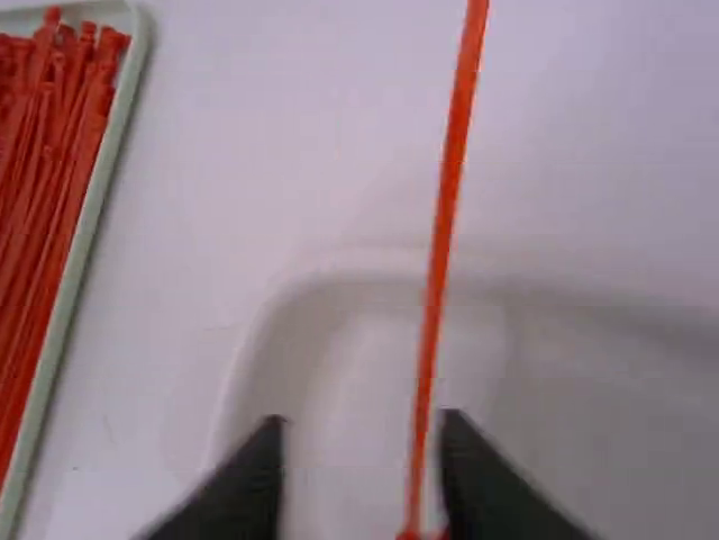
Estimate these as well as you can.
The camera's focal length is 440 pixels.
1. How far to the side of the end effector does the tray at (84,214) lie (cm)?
left 16 cm
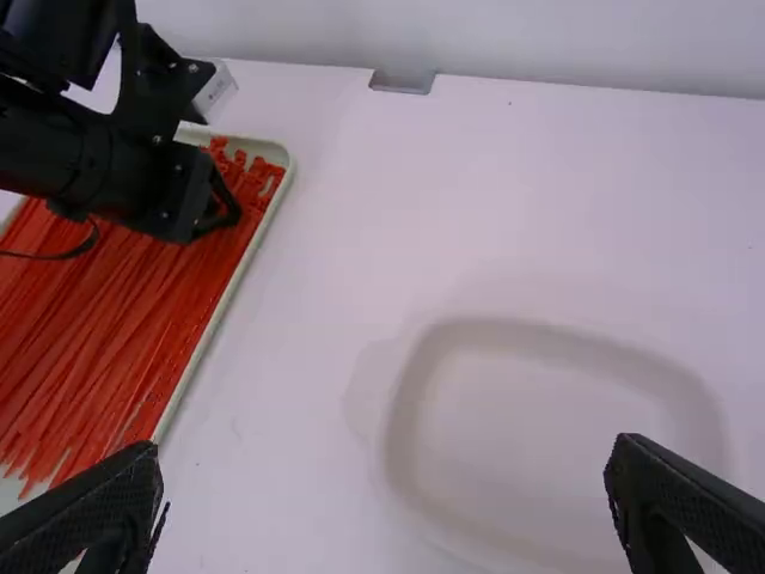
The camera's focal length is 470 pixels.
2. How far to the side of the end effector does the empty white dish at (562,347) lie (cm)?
right 11 cm
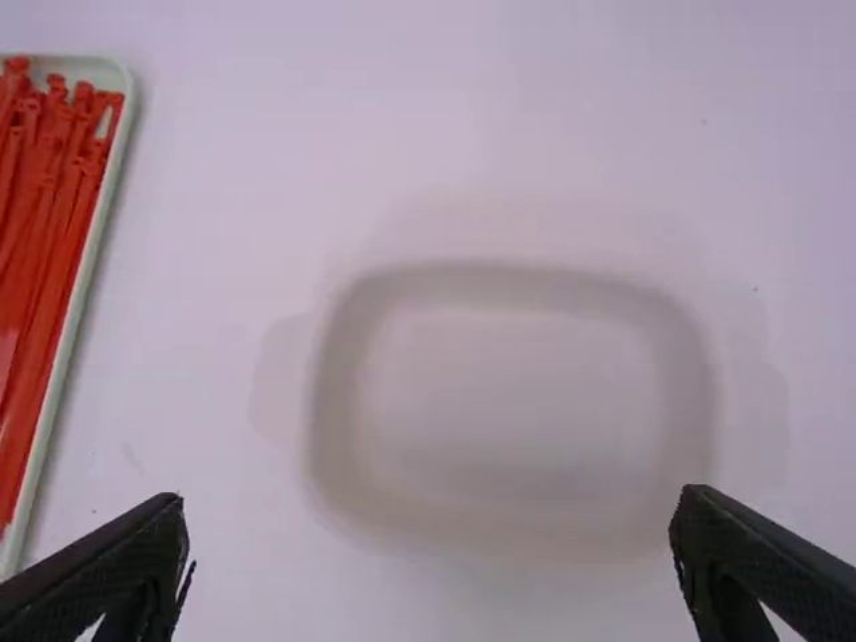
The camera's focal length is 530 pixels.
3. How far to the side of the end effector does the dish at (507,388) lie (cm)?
right 4 cm
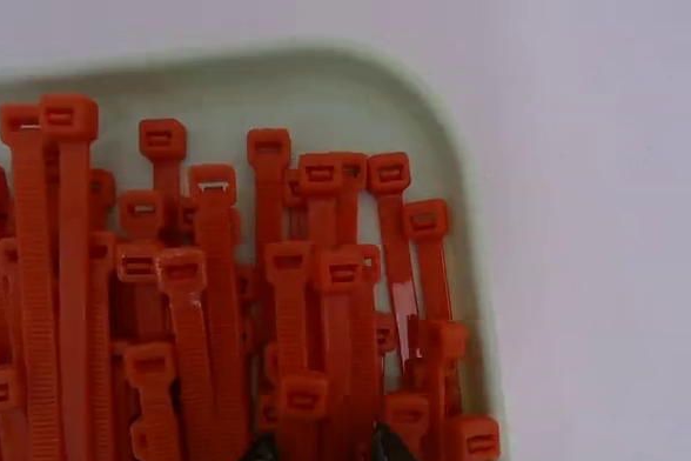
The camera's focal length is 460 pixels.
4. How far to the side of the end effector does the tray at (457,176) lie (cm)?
right 3 cm
